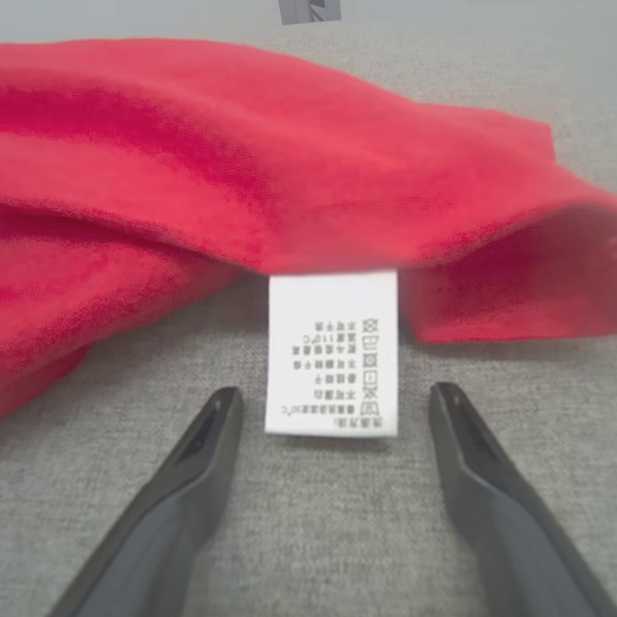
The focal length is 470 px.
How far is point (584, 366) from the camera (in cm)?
9.8
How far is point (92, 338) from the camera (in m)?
0.09
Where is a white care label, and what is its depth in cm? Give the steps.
Location: (334, 348)
Endpoints: (331, 275), (331, 437)
Apparent span = 437 - 275 = 162 px
True span ~ 3.1 cm
Depth = focal length * true span / apparent span = 470 * 3.1 / 162 = 9.0 cm
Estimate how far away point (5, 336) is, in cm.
8.5
